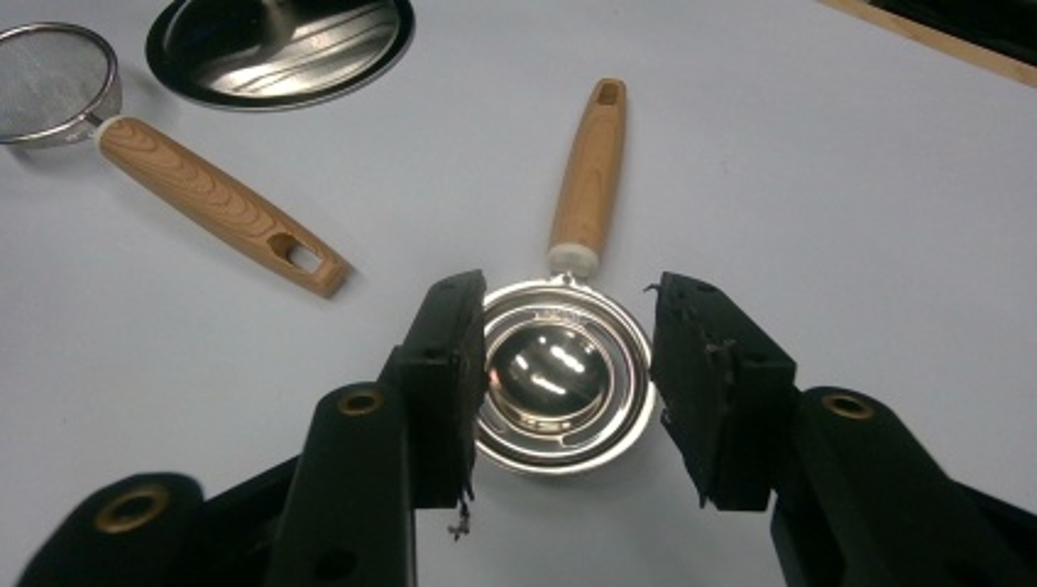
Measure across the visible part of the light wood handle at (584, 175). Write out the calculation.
Actual size ≈ 2.3 cm
Endpoints: (565, 171), (618, 182)
Apparent size = √((618 − 565)² + (182 − 171)²) = 54 px
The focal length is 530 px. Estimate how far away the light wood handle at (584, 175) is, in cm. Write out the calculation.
Depth = focal length × actual size / apparent size = 530 × 2.3 / 54 = 22.6 cm
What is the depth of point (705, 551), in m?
0.163
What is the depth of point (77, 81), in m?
0.253
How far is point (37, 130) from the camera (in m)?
0.239
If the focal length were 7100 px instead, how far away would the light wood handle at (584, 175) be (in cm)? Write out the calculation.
Depth = focal length × actual size / apparent size = 7100 × 2.3 / 54 = 302.4 cm
